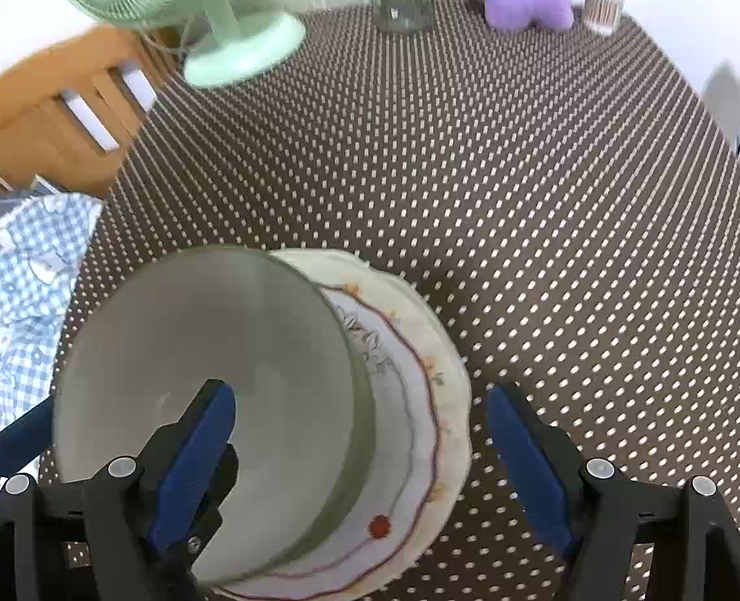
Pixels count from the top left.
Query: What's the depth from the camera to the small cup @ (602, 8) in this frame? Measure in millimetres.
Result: 341 millimetres or so.
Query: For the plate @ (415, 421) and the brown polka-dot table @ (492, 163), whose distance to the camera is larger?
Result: The brown polka-dot table is the more distant one.
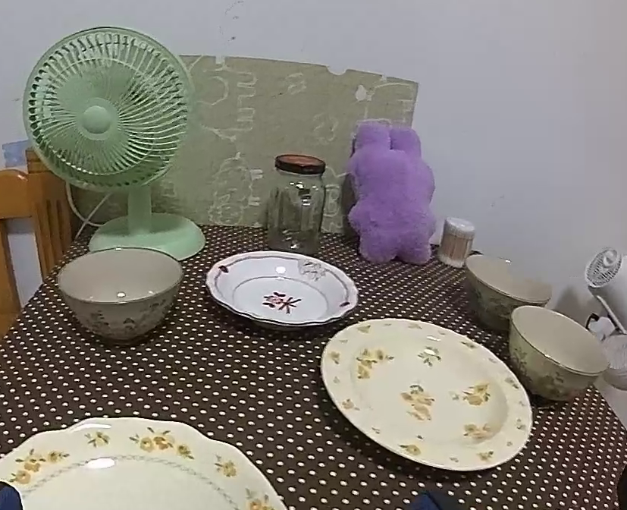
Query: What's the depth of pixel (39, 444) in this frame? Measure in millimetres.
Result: 259 millimetres or so.
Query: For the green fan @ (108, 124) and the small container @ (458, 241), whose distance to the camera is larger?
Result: The small container is the more distant one.
